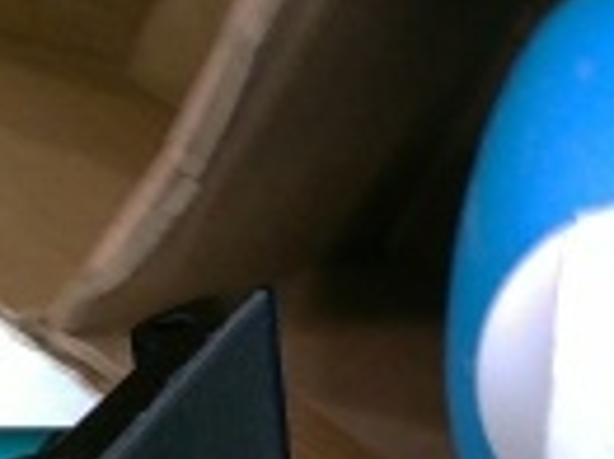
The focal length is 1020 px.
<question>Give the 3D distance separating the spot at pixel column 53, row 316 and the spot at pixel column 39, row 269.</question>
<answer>2.1cm</answer>
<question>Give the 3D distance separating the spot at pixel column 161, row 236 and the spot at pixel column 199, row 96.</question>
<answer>1.8cm</answer>
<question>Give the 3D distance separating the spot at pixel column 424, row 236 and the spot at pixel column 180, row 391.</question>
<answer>20.4cm</answer>
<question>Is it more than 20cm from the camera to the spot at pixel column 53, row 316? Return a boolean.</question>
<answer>false</answer>
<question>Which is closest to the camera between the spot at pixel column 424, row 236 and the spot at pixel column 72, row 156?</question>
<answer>the spot at pixel column 72, row 156</answer>
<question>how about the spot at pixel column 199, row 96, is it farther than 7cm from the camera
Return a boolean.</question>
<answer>true</answer>
